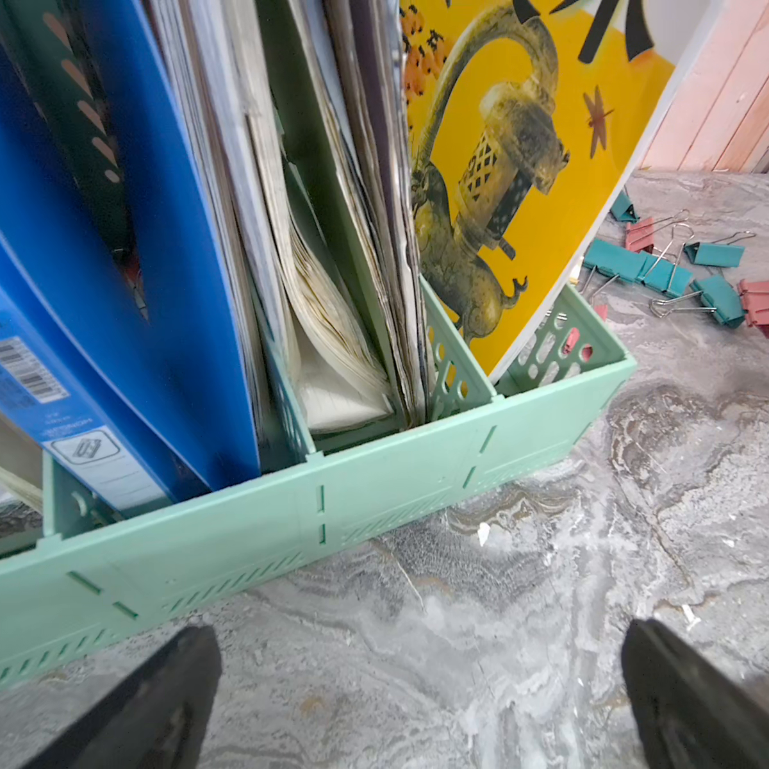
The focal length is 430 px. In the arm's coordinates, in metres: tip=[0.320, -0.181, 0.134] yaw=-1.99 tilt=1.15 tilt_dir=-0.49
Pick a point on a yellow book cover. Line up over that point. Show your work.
Yellow book cover: at (536, 84)
Where the gripper would land: (378, 701)
Error right in the image ≈ 0.049 m
Error up in the image ≈ 0.208 m
Image right, in the arm's axes = (cos(yaw), sin(yaw)) = (cos(-1.99), sin(-1.99)) = (-0.407, -0.913)
Image up, in the arm's axes = (-sin(yaw), cos(yaw)) = (0.913, -0.407)
Move = error right × image right + error up × image up = 0.049 × (-0.407, -0.913) + 0.208 × (0.913, -0.407) = (0.170, -0.129) m
Goal = tip + move = (0.320, -0.181) + (0.170, -0.129) = (0.490, -0.310) m
Length of the move = √(0.170² + (-0.129)²) = 0.213 m
Lined up before the move (within 0.02 m)? 0.213 ≥ 0.02, so no
